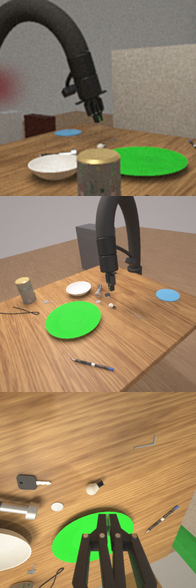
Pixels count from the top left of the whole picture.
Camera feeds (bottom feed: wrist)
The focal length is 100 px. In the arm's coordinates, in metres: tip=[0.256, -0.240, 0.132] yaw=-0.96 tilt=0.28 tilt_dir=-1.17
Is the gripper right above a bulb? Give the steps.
Bulb: at (93, 487)
Spot straight below the gripper: (93, 488)
Gap right in the image ≈ 0.001 m
Gap up in the image ≈ 0.001 m
Image right, in the arm's axes = (cos(yaw), sin(yaw)) = (cos(-0.96), sin(-0.96)) = (0.574, -0.819)
Image up, in the arm's axes = (-sin(yaw), cos(yaw)) = (0.819, 0.574)
Move = gap right × image right + gap up × image up = 0.001 × (0.574, -0.819) + 0.001 × (0.819, 0.574) = (0.001, 0.000) m
Goal = tip + move = (0.256, -0.240) + (0.001, 0.000) = (0.257, -0.240) m
Distance to move = √(0.001² + 0.000²) = 0.001 m
Lined up (within 0.02 m)? 0.001 < 0.02, so yes
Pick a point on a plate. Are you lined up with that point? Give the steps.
Plate: at (74, 532)
Spot straight below the gripper: (93, 488)
Gap right in the image ≈ -0.050 m
Gap up in the image ≈ -0.129 m
Image right, in the arm's axes = (cos(yaw), sin(yaw)) = (cos(-0.96), sin(-0.96)) = (0.574, -0.819)
Image up, in the arm's axes = (-sin(yaw), cos(yaw)) = (0.819, 0.574)
Move = gap right × image right + gap up × image up = -0.050 × (0.574, -0.819) + (-0.129) × (0.819, 0.574) = (-0.134, -0.033) m
Goal = tip + move = (0.256, -0.240) + (-0.134, -0.033) = (0.122, -0.273) m
Distance to move = √((-0.134)² + (-0.033)²) = 0.138 m
Lined up (within 0.02 m)? 0.138 ≥ 0.02, so no
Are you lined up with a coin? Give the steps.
Coin: at (57, 506)
Spot straight below the gripper: (93, 488)
Gap right in the image ≈ -0.071 m
Gap up in the image ≈ -0.041 m
Image right, in the arm's axes = (cos(yaw), sin(yaw)) = (cos(-0.96), sin(-0.96)) = (0.574, -0.819)
Image up, in the arm's axes = (-sin(yaw), cos(yaw)) = (0.819, 0.574)
Move = gap right × image right + gap up × image up = -0.071 × (0.574, -0.819) + (-0.041) × (0.819, 0.574) = (-0.074, 0.035) m
Goal = tip + move = (0.256, -0.240) + (-0.074, 0.035) = (0.182, -0.205) m
Distance to move = √((-0.074)² + 0.035²) = 0.082 m
Lined up (within 0.02 m)? 0.082 ≥ 0.02, so no
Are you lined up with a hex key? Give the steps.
Hex key: at (147, 444)
Spot straight below the gripper: (93, 488)
Gap right in the image ≈ 0.102 m
Gap up in the image ≈ 0.063 m
Image right, in the arm's axes = (cos(yaw), sin(yaw)) = (cos(-0.96), sin(-0.96)) = (0.574, -0.819)
Image up, in the arm's axes = (-sin(yaw), cos(yaw)) = (0.819, 0.574)
Move = gap right × image right + gap up × image up = 0.102 × (0.574, -0.819) + 0.063 × (0.819, 0.574) = (0.110, -0.047) m
Goal = tip + move = (0.256, -0.240) + (0.110, -0.047) = (0.366, -0.287) m
Distance to move = √(0.110² + (-0.047)²) = 0.120 m
Lined up (within 0.02 m)? 0.120 ≥ 0.02, so no
